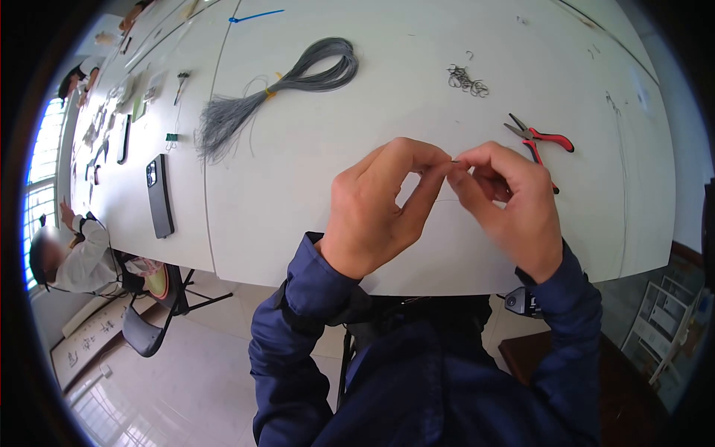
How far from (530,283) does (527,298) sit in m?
0.06

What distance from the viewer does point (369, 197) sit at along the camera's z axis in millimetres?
130

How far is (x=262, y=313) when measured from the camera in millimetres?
243

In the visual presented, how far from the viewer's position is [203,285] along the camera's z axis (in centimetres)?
129.1

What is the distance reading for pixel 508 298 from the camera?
0.755 ft

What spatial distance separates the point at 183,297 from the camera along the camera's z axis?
802 mm

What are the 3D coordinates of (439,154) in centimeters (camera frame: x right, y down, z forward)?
(4.5, -5.5, 14.4)

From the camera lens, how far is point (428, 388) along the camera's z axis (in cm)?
23.0

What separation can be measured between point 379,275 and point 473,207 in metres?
0.16

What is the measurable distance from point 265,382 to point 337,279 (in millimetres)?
185

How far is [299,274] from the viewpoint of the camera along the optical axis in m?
0.20

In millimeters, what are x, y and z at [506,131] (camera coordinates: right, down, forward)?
(167, -130, 227)

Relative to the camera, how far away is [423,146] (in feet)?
0.45

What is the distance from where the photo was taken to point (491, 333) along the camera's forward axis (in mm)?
1184

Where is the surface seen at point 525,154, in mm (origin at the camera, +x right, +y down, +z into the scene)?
(196, -104, 230)

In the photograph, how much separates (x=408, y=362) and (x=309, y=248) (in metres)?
0.20

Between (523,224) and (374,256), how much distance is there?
0.379 ft
